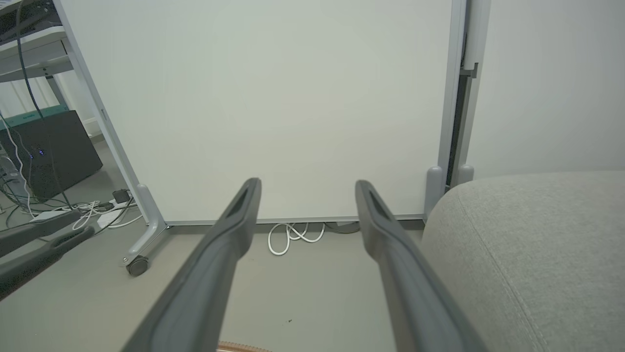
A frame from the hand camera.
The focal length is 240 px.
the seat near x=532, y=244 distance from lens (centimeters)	25.2
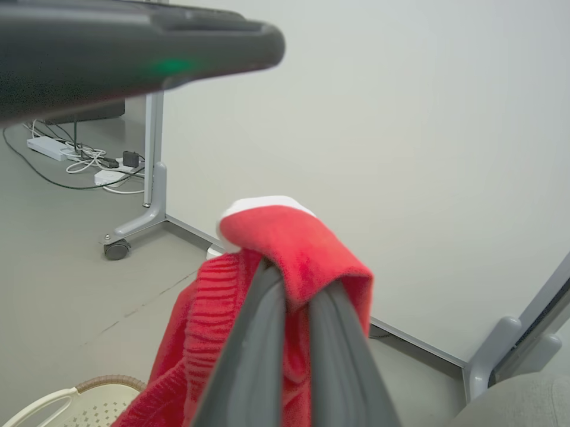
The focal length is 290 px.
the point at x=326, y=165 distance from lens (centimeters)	63.7
